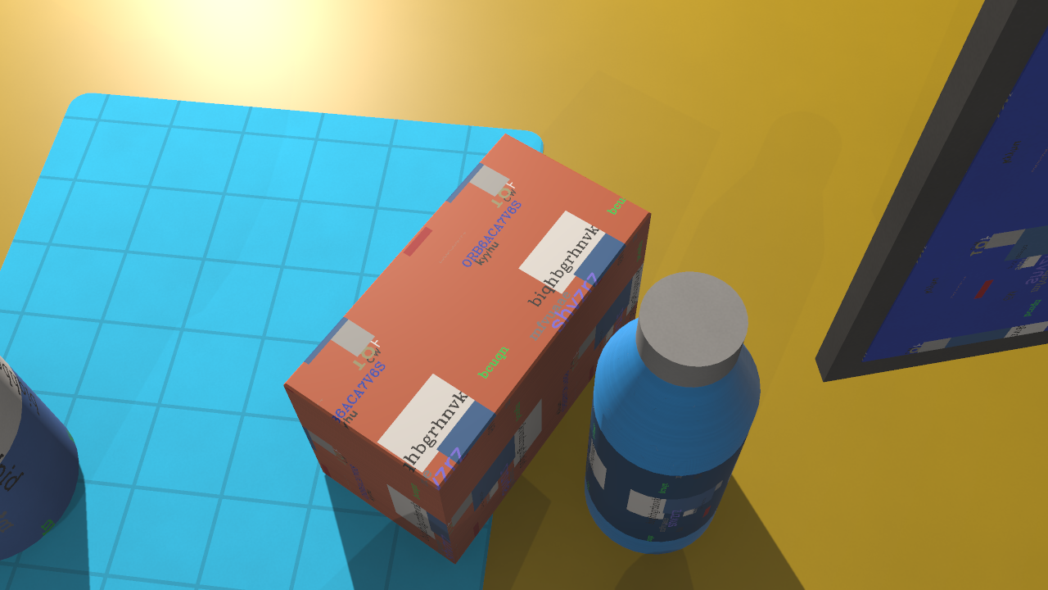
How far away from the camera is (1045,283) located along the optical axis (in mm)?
298

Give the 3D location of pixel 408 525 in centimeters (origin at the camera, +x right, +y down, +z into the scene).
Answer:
(-4.2, 8.4, 40.6)

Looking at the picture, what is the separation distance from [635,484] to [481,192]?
117 mm

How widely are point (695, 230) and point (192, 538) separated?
9.46 inches

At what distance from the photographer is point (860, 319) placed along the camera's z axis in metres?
0.298

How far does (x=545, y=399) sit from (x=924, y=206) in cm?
17.7

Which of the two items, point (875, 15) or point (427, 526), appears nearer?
point (427, 526)

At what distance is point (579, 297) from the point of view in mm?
374

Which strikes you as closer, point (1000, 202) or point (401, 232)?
point (1000, 202)

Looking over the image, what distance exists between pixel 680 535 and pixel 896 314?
133 millimetres

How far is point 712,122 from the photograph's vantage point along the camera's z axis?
20.14 inches

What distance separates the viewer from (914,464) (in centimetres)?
42.7

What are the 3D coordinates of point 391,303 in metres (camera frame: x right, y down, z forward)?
(-0.044, 0.003, 0.374)

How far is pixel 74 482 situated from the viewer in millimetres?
418

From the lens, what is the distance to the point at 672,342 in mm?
303

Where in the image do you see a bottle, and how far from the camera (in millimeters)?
[670,414], 320 millimeters

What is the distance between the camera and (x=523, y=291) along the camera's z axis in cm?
37.5

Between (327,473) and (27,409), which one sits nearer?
(27,409)
